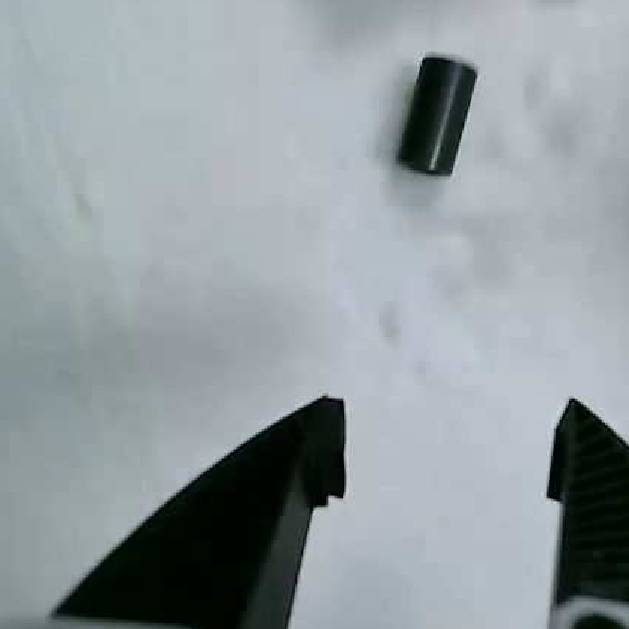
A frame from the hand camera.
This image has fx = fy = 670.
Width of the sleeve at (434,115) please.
approximately 0.018 m

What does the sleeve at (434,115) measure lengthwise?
approximately 0.037 m

